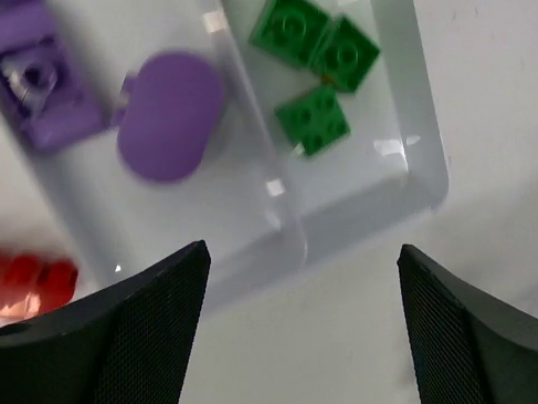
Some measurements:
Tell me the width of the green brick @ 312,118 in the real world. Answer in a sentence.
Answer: To fit around the green brick @ 312,118, the fingers should spread 3.4 centimetres.
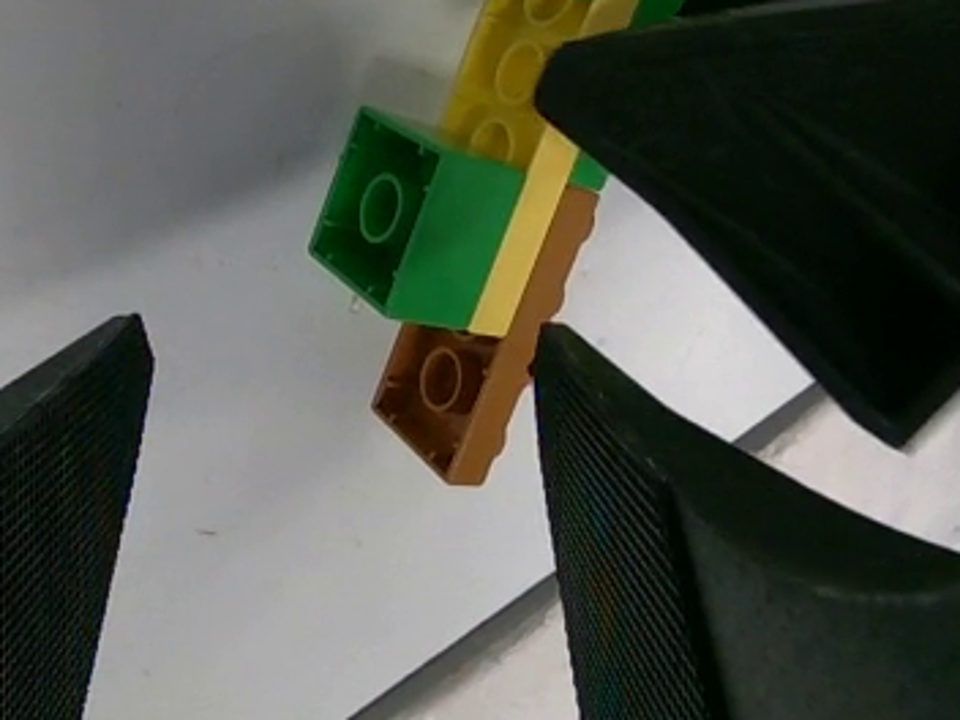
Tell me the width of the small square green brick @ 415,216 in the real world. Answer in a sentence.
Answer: To fit around the small square green brick @ 415,216, the fingers should spread 3.2 centimetres.
